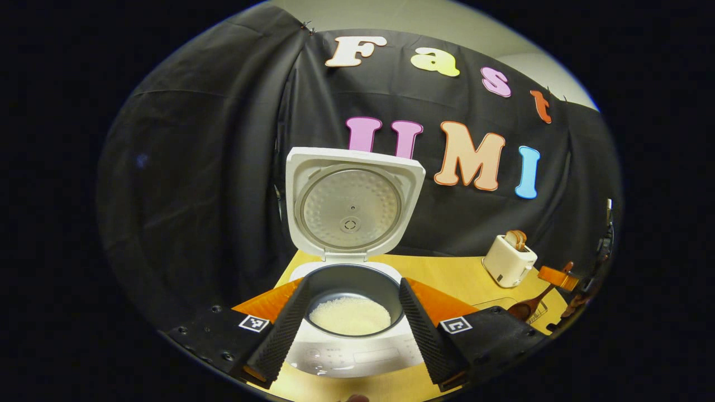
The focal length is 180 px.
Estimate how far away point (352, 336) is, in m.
0.18
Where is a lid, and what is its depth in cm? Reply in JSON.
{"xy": [353, 188], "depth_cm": 28.4}
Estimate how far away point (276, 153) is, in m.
0.63
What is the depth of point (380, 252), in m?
0.36
